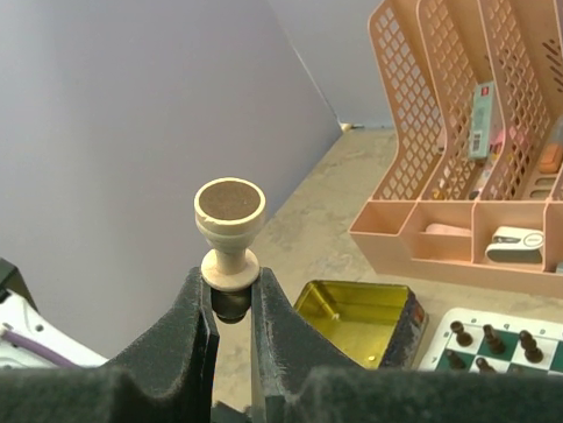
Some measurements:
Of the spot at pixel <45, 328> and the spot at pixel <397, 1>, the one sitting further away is the spot at pixel <397, 1>.
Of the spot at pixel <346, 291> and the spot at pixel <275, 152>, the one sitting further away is the spot at pixel <275, 152>.
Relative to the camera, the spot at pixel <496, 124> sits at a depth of 75 cm.
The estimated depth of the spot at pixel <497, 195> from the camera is 67 cm.
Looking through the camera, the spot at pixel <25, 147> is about 76 cm away.
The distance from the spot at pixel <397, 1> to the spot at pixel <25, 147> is 60 cm.
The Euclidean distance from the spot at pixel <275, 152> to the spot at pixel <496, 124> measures 45 cm.
